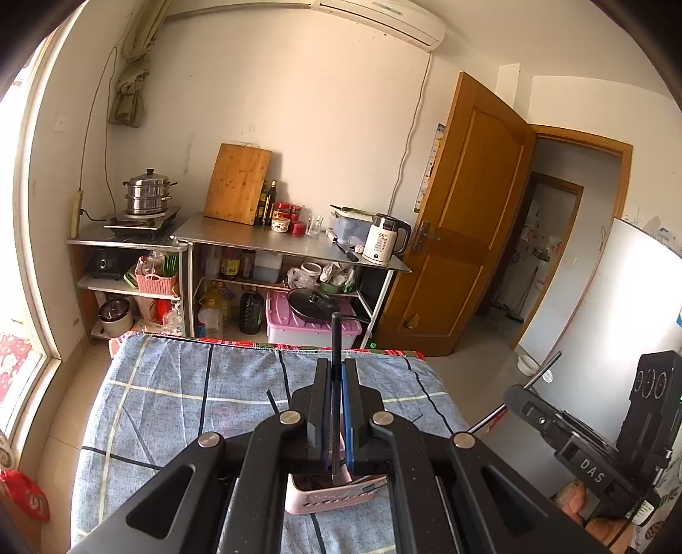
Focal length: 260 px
Input: hey which is further back, the spot at pixel (262, 136) or the spot at pixel (345, 174)
Output: the spot at pixel (345, 174)
Input: Please tell me the depth of the spot at pixel (269, 192) as seen from the camera. Roughly is fine.
Output: 1.4 metres
Input: Find the distance between the spot at pixel (287, 342) and the camera. Roughly is fine.
Output: 1.4 metres
Input: What's the depth of the spot at pixel (408, 259) in this frame? Roughly is fine.
Output: 1.5 metres
Input: Find the distance between the spot at pixel (269, 192) and the spot at pixel (287, 342). Roughly is fine.
Output: 0.9 metres
Input: What distance separates the spot at pixel (396, 81) from the spot at pixel (408, 259)? Roughly is fine.
Output: 1.2 metres
Input: Estimate depth: the spot at pixel (191, 187). Roughly is fine.
Output: 1.3 metres
Input: How far back from the lens is the spot at pixel (396, 81)? Roughly is fine.
Output: 1.2 metres
